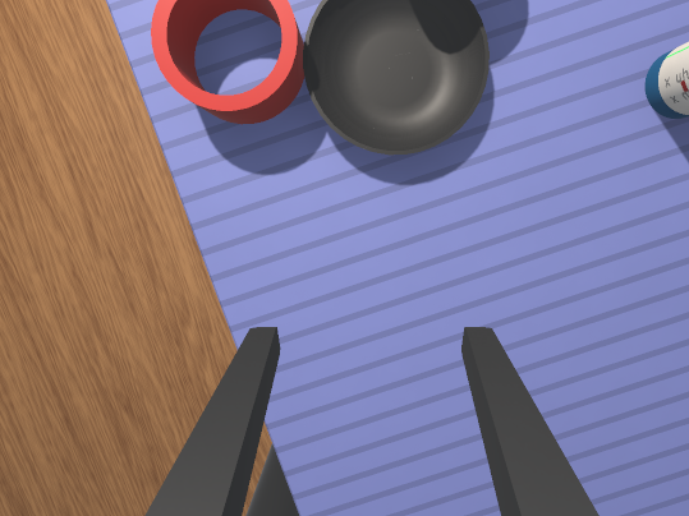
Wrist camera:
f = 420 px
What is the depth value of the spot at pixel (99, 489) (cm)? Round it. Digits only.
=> 139
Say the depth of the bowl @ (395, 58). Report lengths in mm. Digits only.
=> 318
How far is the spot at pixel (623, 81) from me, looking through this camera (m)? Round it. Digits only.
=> 0.32
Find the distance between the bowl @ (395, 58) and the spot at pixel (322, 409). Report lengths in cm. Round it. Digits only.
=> 29
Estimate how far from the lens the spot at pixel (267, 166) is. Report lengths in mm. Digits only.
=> 337
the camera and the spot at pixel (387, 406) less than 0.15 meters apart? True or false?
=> False.
